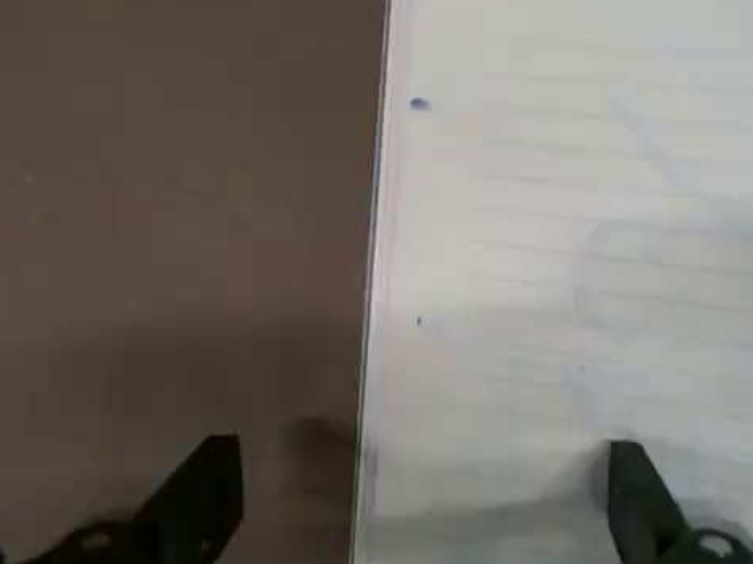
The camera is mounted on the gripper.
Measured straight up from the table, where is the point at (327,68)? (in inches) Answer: ~0.0 inches
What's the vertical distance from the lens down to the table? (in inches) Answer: ~5.9 inches
